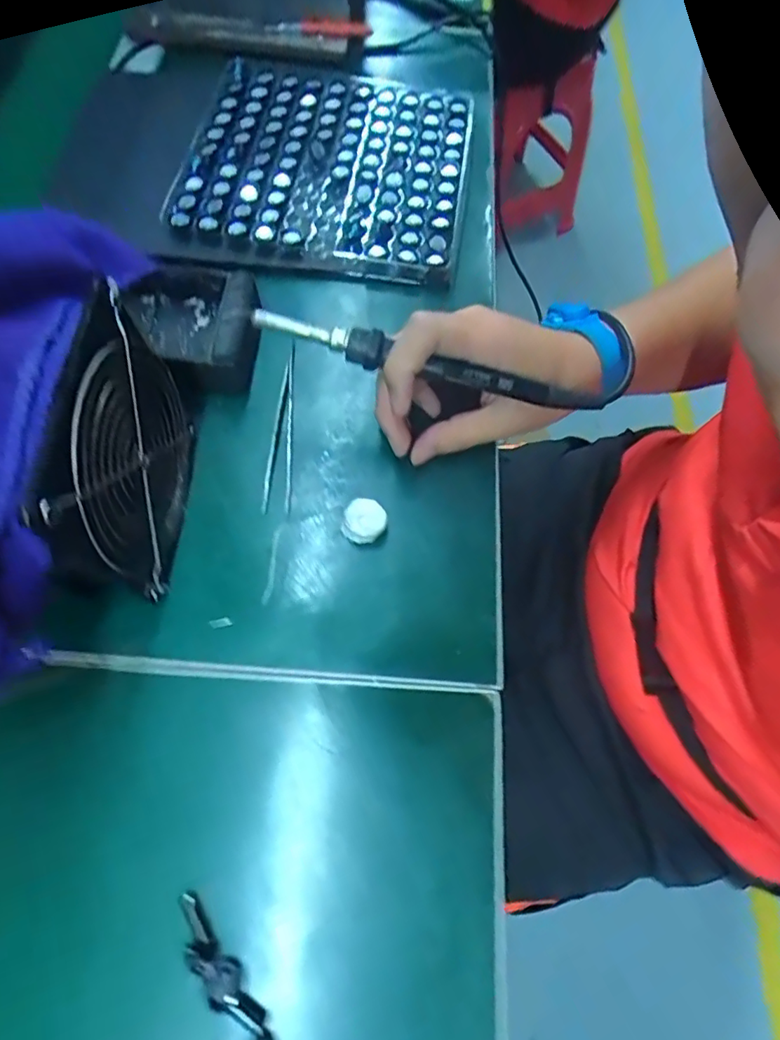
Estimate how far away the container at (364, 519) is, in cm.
32.7
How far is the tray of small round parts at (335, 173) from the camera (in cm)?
43.2
